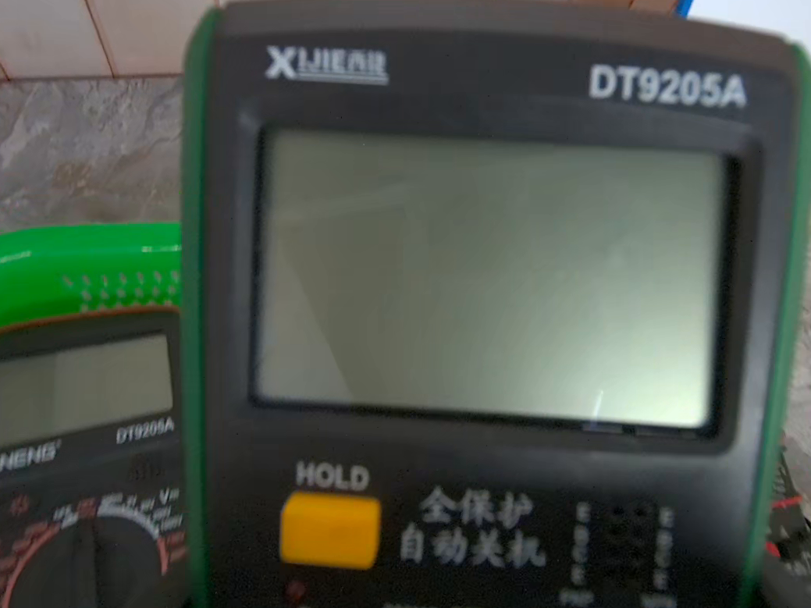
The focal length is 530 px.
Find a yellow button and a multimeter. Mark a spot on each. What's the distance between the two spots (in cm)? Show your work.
Yellow button: pixel (330, 525), depth ≈ 6.4 cm
Multimeter: pixel (496, 197), depth ≈ 6.3 cm
Offset in the image plane ≈ 4.2 cm
Depth offset = 6.4 - 6.3 = 0.1 cm
Straight-line distance = √(offset in the image plane² + depth offset²) = √(4.2² + 0.1²) = 4.2 cm
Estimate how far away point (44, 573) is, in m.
0.18
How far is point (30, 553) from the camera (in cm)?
18.2
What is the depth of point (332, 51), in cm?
6.4
